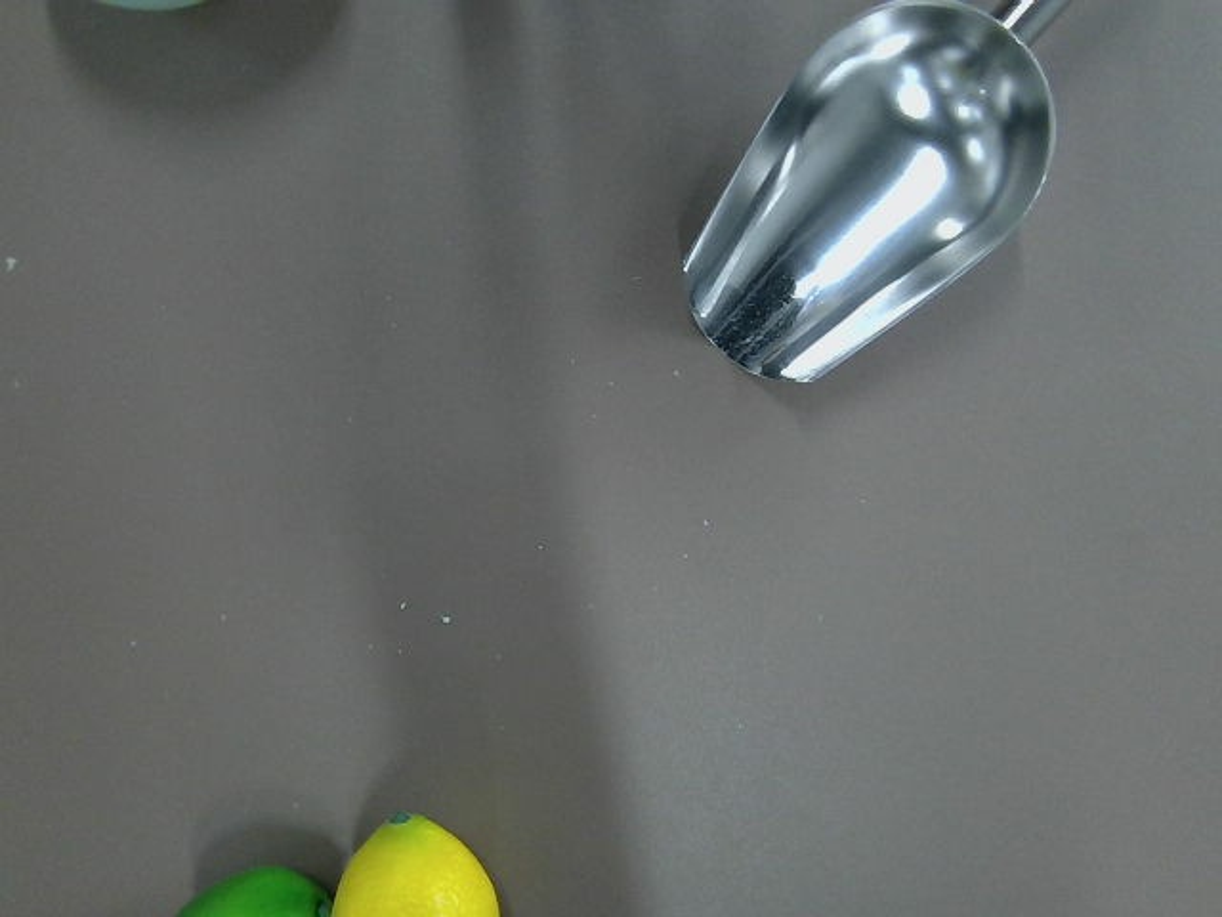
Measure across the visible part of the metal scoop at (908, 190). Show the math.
True size ≈ 9.8 cm
Endpoints: (796, 77), (978, 260)
Size in the image = √((978 - 796)² + (260 - 77)²) = 258 px
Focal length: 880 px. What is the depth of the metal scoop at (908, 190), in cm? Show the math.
Depth = focal length × true size / size in the image = 880 × 9.8 / 258 = 33.4 cm
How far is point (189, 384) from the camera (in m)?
0.39
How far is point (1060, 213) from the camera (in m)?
0.36
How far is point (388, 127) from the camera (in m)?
0.38
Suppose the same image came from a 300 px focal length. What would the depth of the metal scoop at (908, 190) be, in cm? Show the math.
Depth = focal length × true size / size in the image = 300 × 9.8 / 258 = 11.4 cm
